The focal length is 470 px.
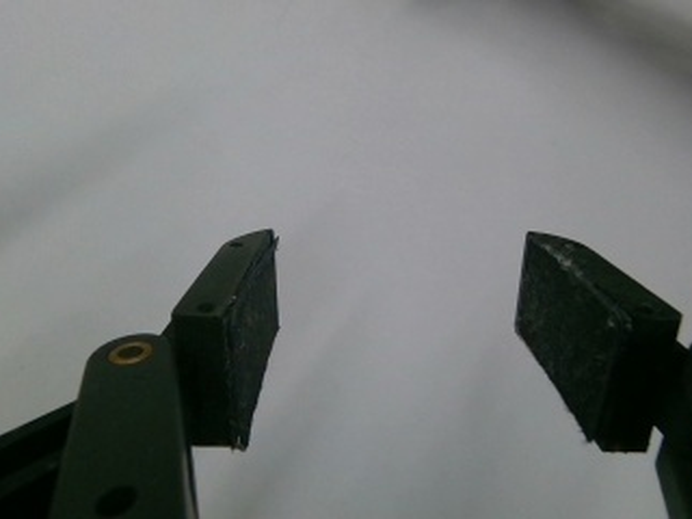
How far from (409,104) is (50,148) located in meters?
0.17

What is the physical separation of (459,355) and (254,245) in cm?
11.8

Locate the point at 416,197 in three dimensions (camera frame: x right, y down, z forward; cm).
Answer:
(3.3, -2.9, 21.8)

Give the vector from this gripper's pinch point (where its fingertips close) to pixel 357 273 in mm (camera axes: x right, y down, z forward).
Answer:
(-6, 4, 82)

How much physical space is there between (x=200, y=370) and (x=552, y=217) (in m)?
0.21

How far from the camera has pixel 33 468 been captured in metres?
0.06

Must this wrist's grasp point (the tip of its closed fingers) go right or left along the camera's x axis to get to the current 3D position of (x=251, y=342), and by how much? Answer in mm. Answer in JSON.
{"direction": "left", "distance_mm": 29}

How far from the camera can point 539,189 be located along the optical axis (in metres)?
0.24

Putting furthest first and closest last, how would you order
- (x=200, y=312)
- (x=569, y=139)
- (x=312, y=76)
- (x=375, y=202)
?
(x=569, y=139) > (x=312, y=76) > (x=375, y=202) > (x=200, y=312)

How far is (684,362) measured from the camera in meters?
0.07

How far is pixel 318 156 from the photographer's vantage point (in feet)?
0.71

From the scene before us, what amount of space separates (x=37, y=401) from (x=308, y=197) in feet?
0.40

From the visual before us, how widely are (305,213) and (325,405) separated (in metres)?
0.08

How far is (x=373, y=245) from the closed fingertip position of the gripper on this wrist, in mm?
90

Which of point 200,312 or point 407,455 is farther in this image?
point 407,455

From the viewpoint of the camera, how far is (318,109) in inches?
9.04

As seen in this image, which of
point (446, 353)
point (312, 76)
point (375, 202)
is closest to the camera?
point (446, 353)

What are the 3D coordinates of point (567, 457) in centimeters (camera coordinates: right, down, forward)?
(8.6, 7.6, 17.9)

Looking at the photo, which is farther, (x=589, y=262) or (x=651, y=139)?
(x=651, y=139)

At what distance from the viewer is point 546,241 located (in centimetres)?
9.7

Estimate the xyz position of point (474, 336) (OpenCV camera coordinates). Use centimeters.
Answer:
(5.3, 3.2, 19.3)

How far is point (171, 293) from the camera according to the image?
0.17m

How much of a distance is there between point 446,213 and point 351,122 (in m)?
0.07

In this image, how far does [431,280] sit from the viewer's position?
20.0cm

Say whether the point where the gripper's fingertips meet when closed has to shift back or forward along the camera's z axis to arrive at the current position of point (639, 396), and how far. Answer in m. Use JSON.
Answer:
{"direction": "back", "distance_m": 0.038}

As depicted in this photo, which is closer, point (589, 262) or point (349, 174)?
point (589, 262)

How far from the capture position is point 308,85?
9.26 inches
